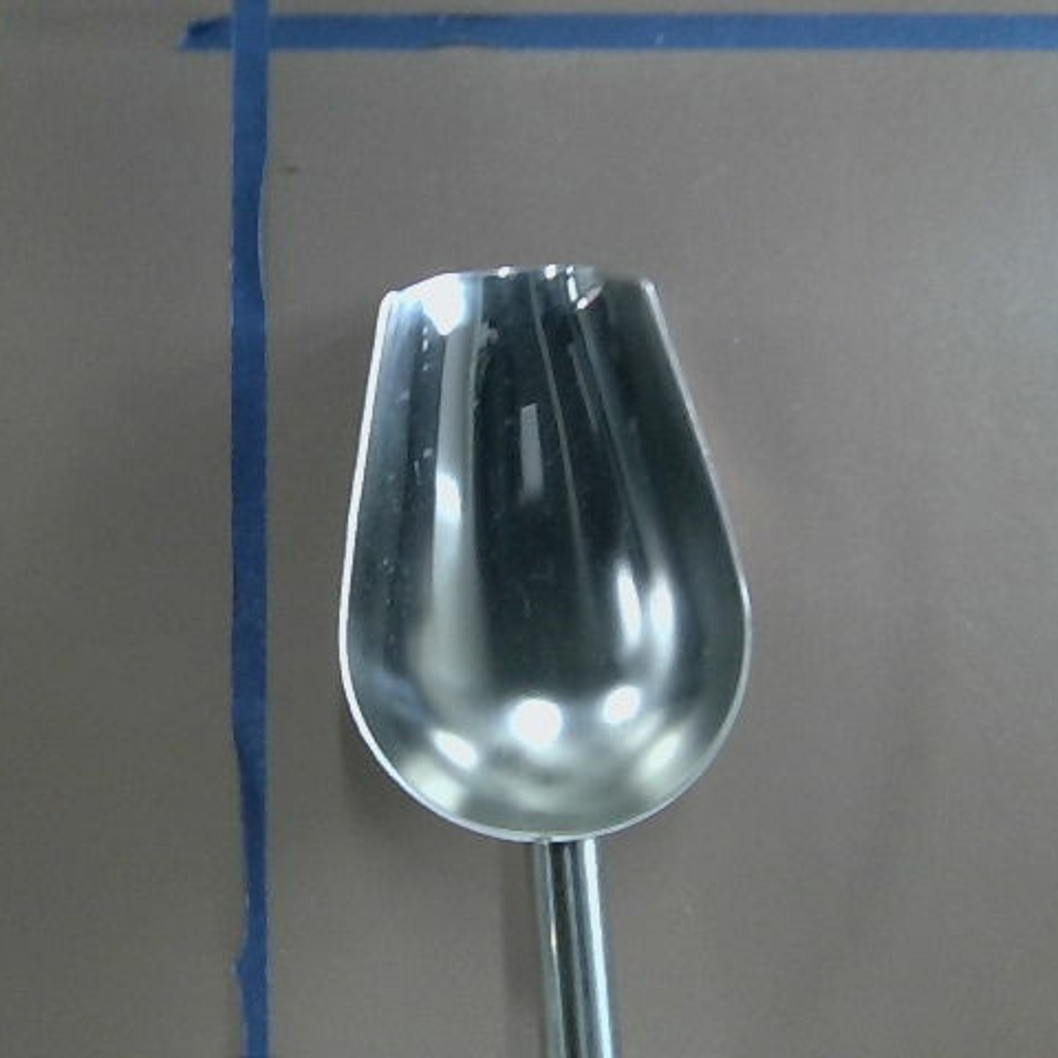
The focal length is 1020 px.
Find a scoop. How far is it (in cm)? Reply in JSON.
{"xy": [547, 594], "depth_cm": 26.7}
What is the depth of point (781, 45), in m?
0.29
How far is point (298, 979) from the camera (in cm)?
28.5
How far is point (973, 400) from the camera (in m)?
0.29
